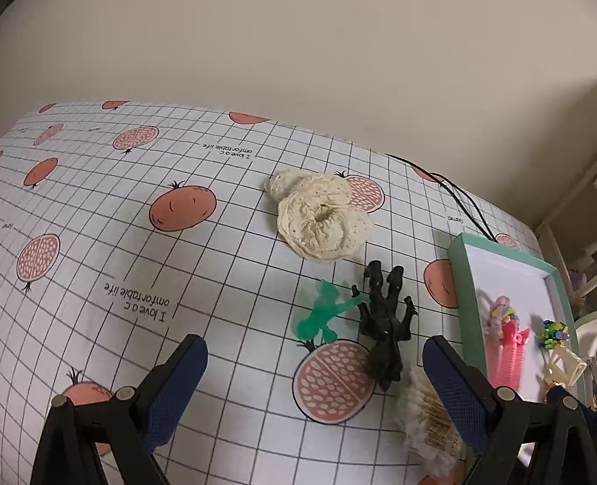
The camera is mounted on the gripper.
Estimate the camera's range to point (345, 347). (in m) Estimated at 0.197 m.
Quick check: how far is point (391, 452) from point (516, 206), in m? My estimate is 0.545 m.
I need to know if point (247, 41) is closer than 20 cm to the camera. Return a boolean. False
